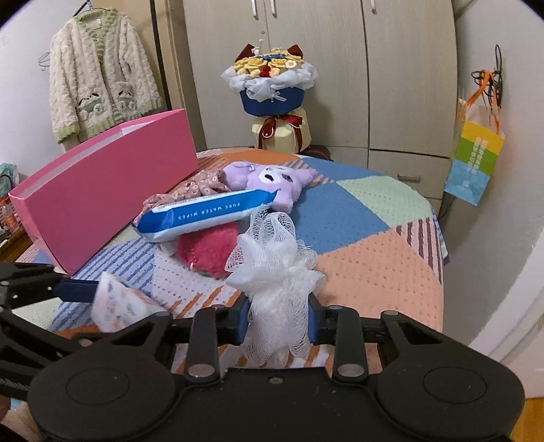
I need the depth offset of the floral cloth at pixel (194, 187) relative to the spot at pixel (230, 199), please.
by 4.1 cm
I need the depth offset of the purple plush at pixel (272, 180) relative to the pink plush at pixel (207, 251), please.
by 7.0 cm
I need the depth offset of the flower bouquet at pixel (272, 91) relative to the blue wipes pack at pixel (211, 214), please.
by 42.4 cm
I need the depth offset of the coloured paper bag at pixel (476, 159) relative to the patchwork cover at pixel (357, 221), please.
by 14.7 cm
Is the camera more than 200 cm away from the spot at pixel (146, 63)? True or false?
False
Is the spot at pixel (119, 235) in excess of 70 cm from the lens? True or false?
False
